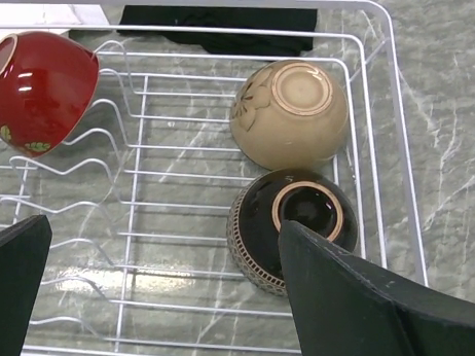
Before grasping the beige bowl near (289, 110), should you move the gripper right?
yes

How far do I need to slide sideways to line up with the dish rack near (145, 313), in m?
Roughly 0.026 m to the left.

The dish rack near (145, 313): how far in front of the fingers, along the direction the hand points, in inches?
Roughly 2.2 in.

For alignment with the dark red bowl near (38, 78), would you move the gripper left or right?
That's left.

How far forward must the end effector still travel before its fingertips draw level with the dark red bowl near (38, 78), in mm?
The dark red bowl near (38, 78) is 183 mm ahead.

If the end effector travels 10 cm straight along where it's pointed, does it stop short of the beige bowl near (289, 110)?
yes

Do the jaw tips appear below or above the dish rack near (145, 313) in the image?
The jaw tips appear above the dish rack near (145, 313) in the image.

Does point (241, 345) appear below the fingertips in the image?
Yes.

